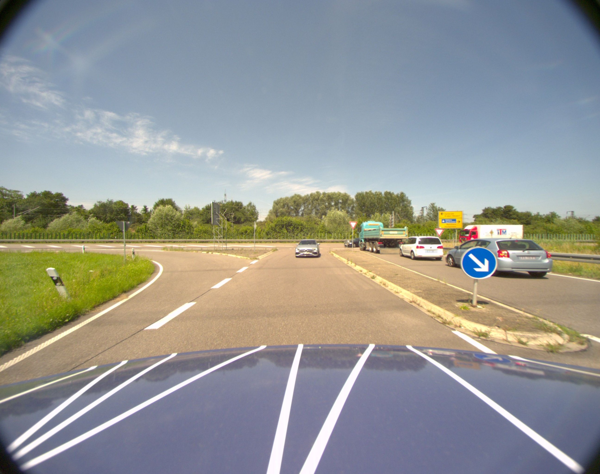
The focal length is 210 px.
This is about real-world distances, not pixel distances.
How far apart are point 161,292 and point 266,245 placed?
93.8ft

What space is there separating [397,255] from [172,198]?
7642cm

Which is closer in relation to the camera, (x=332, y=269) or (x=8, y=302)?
(x=8, y=302)

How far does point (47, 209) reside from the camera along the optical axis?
6585cm

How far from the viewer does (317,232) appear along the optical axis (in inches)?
1725

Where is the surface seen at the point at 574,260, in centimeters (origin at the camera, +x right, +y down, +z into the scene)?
(1065, 84, 821)

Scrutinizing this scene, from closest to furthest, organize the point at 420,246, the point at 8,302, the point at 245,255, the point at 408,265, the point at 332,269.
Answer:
the point at 8,302 → the point at 332,269 → the point at 408,265 → the point at 420,246 → the point at 245,255

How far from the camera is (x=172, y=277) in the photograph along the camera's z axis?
9694 millimetres

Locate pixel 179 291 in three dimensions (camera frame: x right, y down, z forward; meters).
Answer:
(-4.07, 1.74, 7.07)

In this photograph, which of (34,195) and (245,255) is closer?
(245,255)

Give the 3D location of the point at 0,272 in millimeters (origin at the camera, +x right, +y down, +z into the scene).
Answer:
(-17665, 1972, 12396)

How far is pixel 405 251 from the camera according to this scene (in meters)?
15.7

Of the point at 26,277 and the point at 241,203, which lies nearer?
the point at 26,277

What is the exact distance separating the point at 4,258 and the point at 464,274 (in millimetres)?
33144

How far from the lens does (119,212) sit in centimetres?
6853

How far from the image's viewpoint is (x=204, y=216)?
234 ft

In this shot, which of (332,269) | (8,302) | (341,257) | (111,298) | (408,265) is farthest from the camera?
(341,257)

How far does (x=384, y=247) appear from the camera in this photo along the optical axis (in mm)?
20524

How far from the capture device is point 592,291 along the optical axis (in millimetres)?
6172

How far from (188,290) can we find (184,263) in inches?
330

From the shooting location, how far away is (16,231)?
4145cm

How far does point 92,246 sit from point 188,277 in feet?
118

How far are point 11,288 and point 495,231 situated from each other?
52.0 metres
